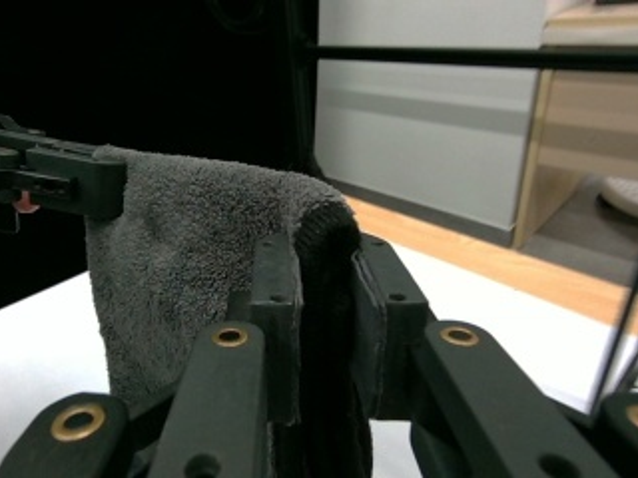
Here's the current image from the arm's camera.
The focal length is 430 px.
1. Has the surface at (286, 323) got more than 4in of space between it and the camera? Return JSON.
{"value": false}
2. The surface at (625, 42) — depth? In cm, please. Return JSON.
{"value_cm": 114.3}
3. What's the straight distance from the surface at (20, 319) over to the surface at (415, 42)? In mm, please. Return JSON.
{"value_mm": 1444}
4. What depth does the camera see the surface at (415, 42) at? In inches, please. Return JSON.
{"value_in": 58.9}
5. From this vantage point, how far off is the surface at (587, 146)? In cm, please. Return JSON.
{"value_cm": 135.1}
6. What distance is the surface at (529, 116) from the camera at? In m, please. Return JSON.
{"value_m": 1.369}
